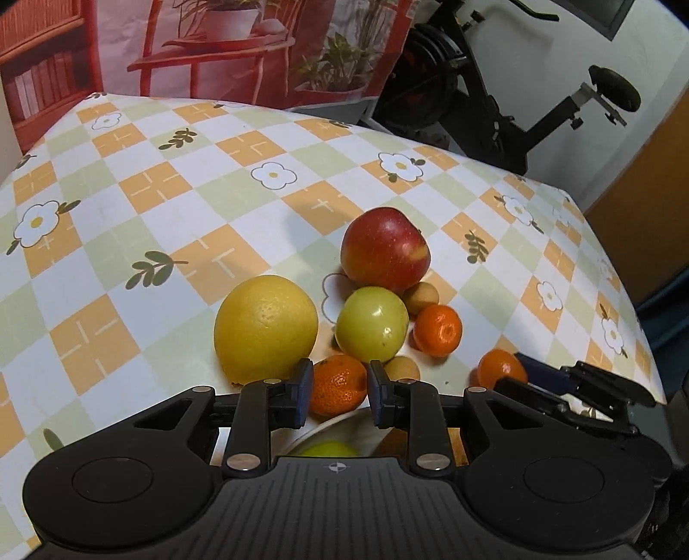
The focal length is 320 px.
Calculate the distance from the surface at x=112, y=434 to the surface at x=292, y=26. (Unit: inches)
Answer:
roughly 36.5 inches
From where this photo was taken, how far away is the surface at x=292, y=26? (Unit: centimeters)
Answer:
That's 62.9 centimeters.
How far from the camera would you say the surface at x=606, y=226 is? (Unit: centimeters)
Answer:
Roughly 62.8 centimeters.
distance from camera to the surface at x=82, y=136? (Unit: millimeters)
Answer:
Around 256 millimeters.
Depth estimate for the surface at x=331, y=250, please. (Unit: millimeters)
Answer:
Somewhere near 255 millimeters.
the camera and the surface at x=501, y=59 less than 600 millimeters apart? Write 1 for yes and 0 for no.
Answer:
0
